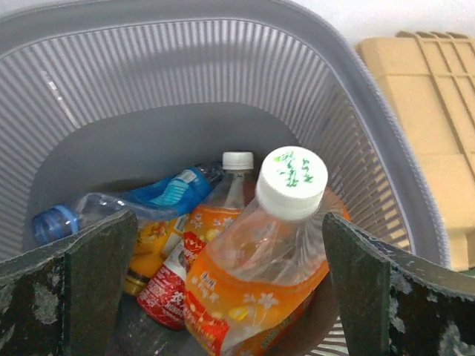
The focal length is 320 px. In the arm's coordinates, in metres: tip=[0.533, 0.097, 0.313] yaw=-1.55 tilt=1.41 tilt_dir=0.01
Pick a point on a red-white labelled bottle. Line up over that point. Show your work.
Red-white labelled bottle: at (160, 298)
Spot straight below the gripper: (227, 262)
Offset right in the image ≈ -0.069 m
Offset up in the image ≈ 0.000 m
Image right, in the arm's axes = (cos(yaw), sin(yaw)) = (cos(-1.55), sin(-1.55)) = (0.021, -1.000)
Image up, in the arm's axes = (-sin(yaw), cos(yaw)) = (1.000, 0.021)
Move = offset right * image right + offset up * image up = -0.069 * (0.021, -1.000) + 0.000 * (1.000, 0.021) = (-0.001, 0.069) m
Target = tip + move = (0.533, 0.097) + (-0.001, 0.069) = (0.532, 0.166) m
Length of the move = sqrt((-0.001)^2 + 0.069^2) = 0.069 m
Already lined up (within 0.02 m)? 0.069 >= 0.02, so no
